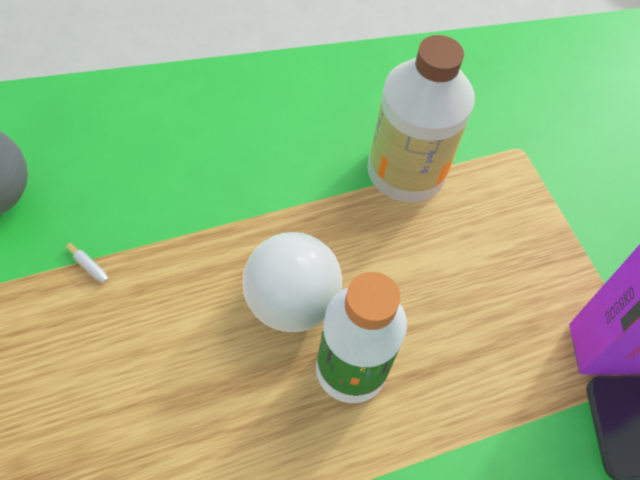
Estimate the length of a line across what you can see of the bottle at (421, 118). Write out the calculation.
Real span ≈ 6.1 cm
Endpoints: (380, 104), (463, 132)
Span in the image = √((463 − 380)² + (132 − 104)²) = 88 px
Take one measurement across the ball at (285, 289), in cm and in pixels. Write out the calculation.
Real span ≈ 6.4 cm
Endpoints: (266, 323), (315, 238)
Span in the image = √((315 − 266)² + (323 − 238)²) = 98 px
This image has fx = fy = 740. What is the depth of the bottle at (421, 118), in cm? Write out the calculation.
Distance from the camera = focal length × real span ÷ span in the image = 740 × 6.1 ÷ 88 = 51.3 cm
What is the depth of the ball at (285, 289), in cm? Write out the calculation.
Distance from the camera = focal length × real span ÷ span in the image = 740 × 6.4 ÷ 98 = 48.3 cm
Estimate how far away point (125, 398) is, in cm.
48.5
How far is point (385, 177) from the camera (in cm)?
56.5
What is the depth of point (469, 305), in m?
0.538
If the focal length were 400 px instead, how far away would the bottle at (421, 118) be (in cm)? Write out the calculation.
Distance from the camera = focal length × real span ÷ span in the image = 400 × 6.1 ÷ 88 = 27.7 cm
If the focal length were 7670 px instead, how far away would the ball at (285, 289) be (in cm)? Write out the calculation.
Distance from the camera = focal length × real span ÷ span in the image = 7670 × 6.4 ÷ 98 = 500.9 cm
